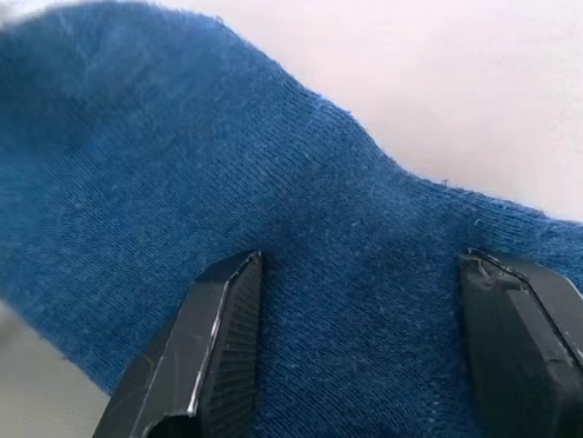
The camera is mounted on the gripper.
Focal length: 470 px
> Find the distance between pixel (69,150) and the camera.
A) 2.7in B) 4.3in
B
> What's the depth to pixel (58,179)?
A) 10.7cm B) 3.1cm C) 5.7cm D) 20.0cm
A
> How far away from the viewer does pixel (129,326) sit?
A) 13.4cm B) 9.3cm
B
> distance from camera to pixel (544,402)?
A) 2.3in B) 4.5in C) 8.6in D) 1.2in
A
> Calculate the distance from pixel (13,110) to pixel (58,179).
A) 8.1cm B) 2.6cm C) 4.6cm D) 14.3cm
B
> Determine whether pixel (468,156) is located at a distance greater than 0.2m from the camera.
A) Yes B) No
B
